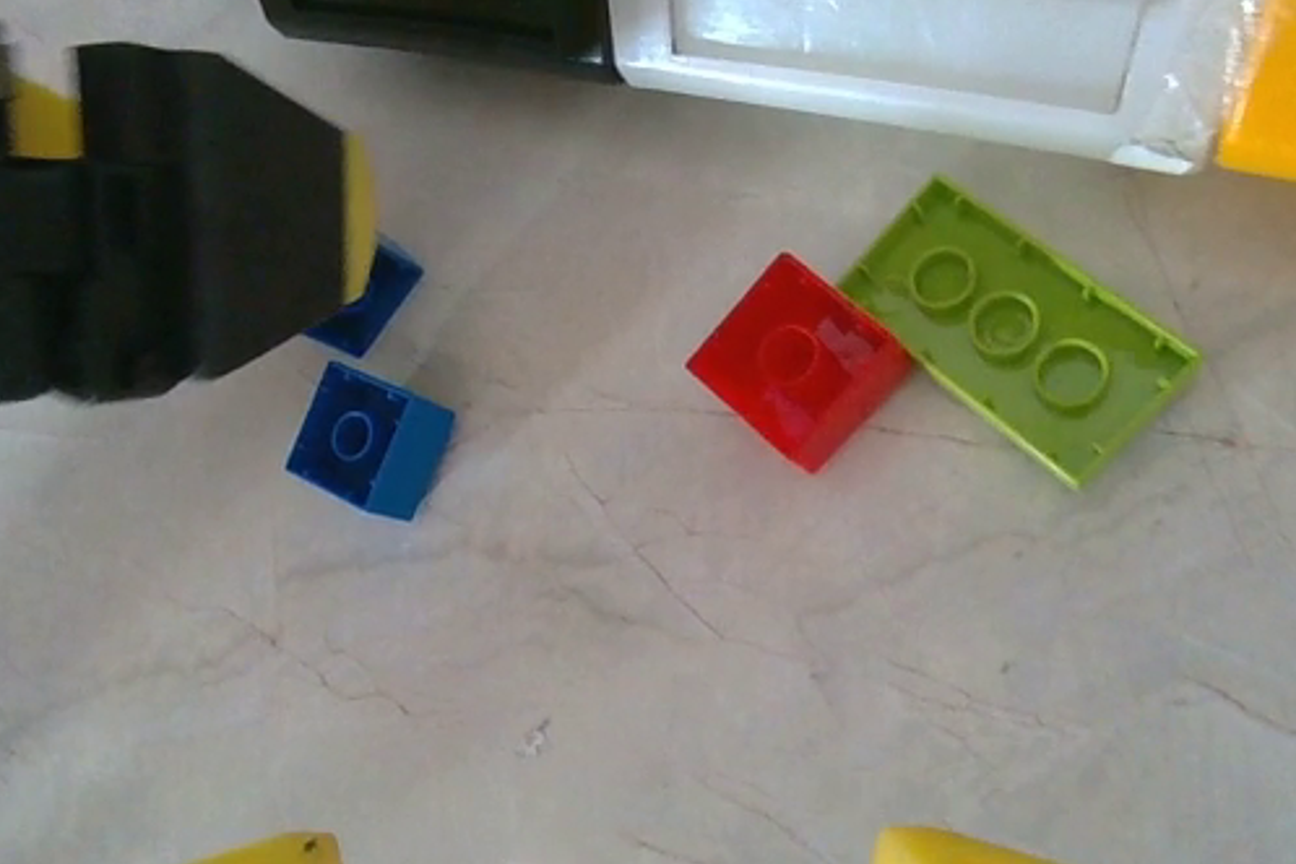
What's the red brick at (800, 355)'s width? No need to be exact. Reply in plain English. The red brick at (800, 355) is roughly 0.04 metres across.
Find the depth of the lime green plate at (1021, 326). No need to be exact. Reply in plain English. The lime green plate at (1021, 326) appears at a camera distance of 0.20 metres.
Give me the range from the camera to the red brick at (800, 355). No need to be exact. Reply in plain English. Looking through the camera, the red brick at (800, 355) is about 0.21 metres away.
